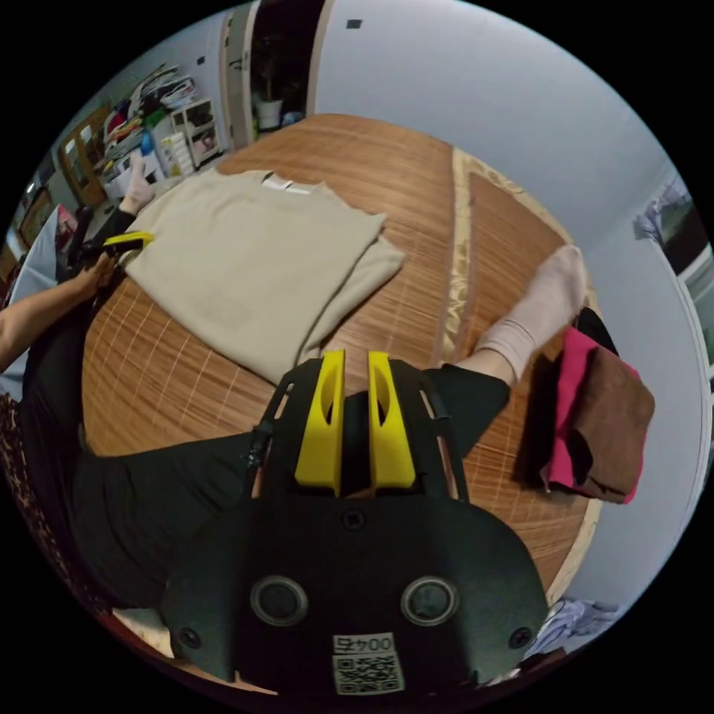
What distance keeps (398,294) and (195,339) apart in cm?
44.8

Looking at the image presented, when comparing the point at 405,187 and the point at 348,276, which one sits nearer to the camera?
the point at 348,276

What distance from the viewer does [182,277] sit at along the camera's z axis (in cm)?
34.5

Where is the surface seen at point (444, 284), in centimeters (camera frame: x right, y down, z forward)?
(21.0, -19.4, 47.2)

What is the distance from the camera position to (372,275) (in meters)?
0.408

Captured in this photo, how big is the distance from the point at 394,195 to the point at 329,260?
0.411 m

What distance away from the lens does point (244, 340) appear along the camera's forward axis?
33.3cm

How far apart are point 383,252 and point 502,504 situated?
0.675 m

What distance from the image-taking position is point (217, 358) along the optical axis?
1.162 feet

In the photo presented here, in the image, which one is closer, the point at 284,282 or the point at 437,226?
the point at 284,282

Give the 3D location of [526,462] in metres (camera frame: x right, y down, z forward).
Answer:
(0.448, 0.266, 0.412)

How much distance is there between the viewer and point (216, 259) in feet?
1.208

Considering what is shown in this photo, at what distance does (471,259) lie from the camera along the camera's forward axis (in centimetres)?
52.0

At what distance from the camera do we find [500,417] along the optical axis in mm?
428

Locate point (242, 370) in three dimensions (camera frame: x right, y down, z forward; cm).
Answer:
(-22.1, 1.5, 35.8)

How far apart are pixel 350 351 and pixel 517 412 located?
453mm

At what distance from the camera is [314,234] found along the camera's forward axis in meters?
0.423

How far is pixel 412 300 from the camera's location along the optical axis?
44.6 centimetres

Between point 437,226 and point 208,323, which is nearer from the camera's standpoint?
point 208,323

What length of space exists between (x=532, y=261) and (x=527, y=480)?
781 mm

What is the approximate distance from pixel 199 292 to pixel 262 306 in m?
0.159
